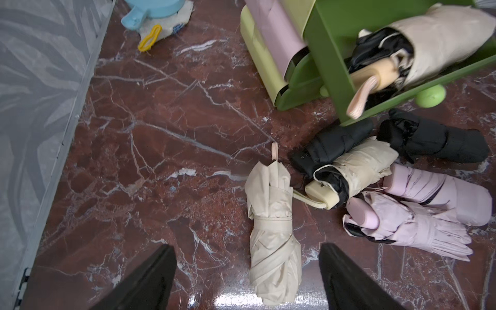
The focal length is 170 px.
> What's the distance from the claw tips to the beige umbrella seen at (274, 246)? Measure in metres.
Approximately 0.168m
